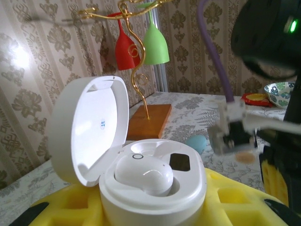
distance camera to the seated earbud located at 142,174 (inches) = 2.4
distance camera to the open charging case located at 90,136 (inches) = 3.1
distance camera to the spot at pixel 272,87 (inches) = 23.0
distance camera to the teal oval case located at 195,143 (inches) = 16.4
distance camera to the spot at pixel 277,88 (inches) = 22.9
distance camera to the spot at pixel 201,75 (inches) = 30.9
